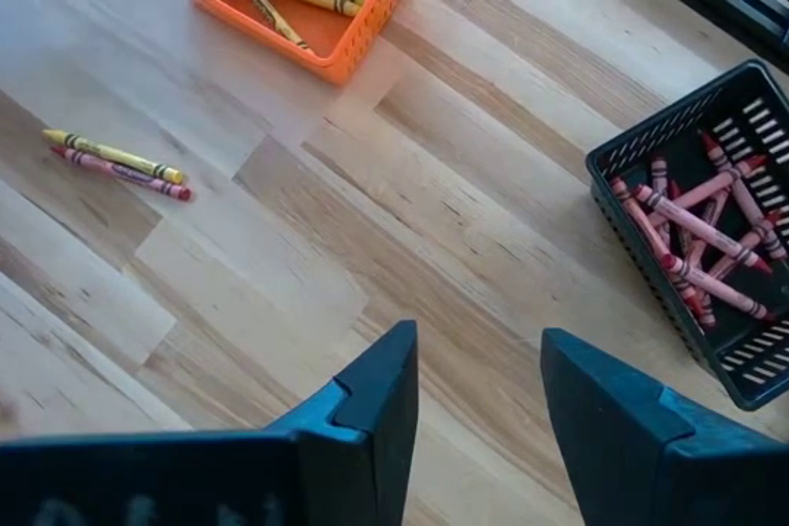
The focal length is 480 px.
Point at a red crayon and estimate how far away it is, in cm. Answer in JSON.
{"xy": [719, 240], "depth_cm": 27.1}
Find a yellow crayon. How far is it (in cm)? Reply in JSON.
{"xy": [164, 173], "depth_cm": 29.6}
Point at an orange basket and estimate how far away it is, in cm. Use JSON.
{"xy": [313, 22], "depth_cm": 30.9}
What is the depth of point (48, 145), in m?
0.302
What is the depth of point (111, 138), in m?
0.303
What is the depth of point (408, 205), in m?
0.300
